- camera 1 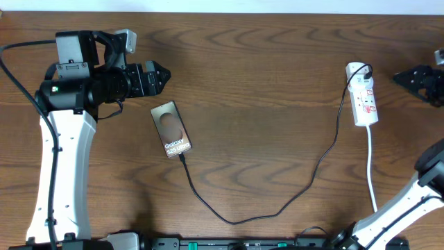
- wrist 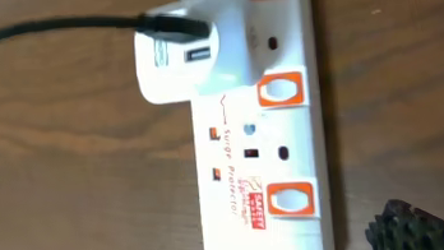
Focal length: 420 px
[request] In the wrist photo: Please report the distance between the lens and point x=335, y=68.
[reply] 8.6 in
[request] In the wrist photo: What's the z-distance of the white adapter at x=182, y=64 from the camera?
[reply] 7.7 in
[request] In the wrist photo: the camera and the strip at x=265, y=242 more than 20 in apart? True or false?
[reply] false
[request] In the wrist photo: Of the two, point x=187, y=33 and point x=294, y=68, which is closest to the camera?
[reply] point x=187, y=33
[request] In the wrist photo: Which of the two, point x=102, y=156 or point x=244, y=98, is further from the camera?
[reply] point x=102, y=156
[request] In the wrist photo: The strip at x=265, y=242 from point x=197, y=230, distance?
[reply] 2.7 in
